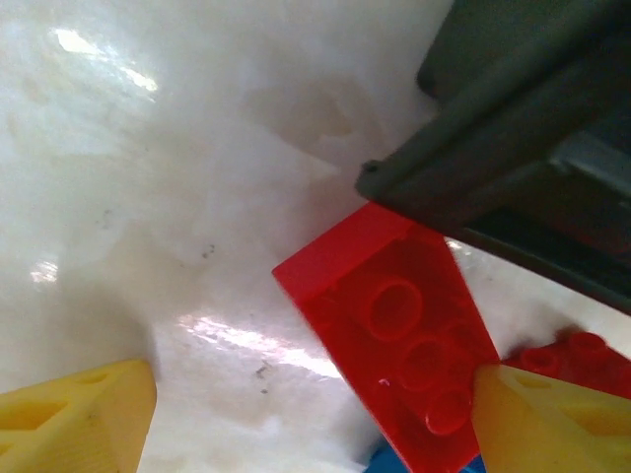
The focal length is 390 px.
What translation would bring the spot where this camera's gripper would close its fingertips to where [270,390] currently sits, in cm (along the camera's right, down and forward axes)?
(-1.1, 0.7, 1.3)

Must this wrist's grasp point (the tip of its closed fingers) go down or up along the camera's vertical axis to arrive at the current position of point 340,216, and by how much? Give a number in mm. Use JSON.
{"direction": "up", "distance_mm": 40}

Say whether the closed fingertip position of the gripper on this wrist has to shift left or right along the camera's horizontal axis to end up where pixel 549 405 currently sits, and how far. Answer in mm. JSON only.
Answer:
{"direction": "right", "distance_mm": 43}

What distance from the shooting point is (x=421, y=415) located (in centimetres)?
8.8

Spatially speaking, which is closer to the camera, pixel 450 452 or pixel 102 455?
pixel 102 455

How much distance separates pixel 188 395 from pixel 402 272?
2.61 inches

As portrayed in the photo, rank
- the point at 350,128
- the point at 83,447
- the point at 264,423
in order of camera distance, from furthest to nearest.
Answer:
1. the point at 264,423
2. the point at 350,128
3. the point at 83,447

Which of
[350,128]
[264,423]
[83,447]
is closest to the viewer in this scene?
[83,447]

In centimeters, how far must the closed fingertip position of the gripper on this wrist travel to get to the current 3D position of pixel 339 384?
2.0

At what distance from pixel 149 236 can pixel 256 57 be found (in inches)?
1.77

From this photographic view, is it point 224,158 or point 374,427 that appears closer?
point 224,158

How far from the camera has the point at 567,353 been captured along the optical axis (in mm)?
113

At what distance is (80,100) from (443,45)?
7.3 cm

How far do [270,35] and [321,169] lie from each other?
29 millimetres

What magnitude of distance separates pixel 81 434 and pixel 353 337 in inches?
2.01

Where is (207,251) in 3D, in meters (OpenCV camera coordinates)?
(-0.024, 0.003, 0.090)

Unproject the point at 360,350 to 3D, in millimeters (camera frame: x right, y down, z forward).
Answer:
(10, 22, 78)

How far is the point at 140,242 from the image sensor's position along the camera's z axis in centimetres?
8.6

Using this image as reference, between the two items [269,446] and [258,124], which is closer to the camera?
[258,124]

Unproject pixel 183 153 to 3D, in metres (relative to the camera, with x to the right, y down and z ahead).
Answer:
(-0.027, -0.018, 0.082)

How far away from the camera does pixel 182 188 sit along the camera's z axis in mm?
84

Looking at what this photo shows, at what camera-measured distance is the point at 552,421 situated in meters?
0.065

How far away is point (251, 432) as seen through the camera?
4.32 inches

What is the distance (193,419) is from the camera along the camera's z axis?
0.105 meters

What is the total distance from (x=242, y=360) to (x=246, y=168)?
0.050 metres

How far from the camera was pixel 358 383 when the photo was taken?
0.080 meters

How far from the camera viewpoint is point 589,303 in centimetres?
11.8
